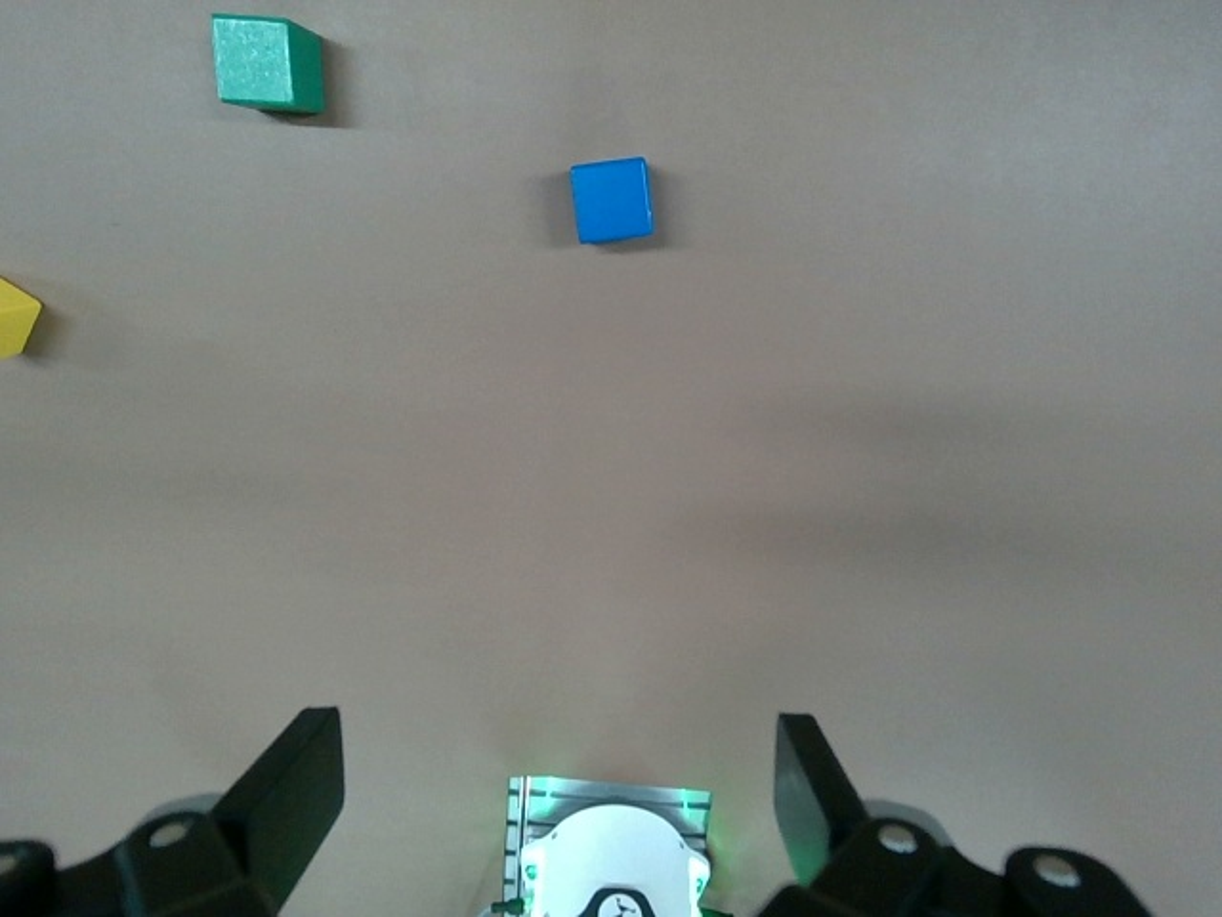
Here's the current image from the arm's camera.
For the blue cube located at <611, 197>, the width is 5.1 centimetres.
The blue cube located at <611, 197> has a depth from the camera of 48.5 centimetres.
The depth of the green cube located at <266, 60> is 45.8 centimetres.
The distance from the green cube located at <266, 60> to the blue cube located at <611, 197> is 23.2 centimetres.
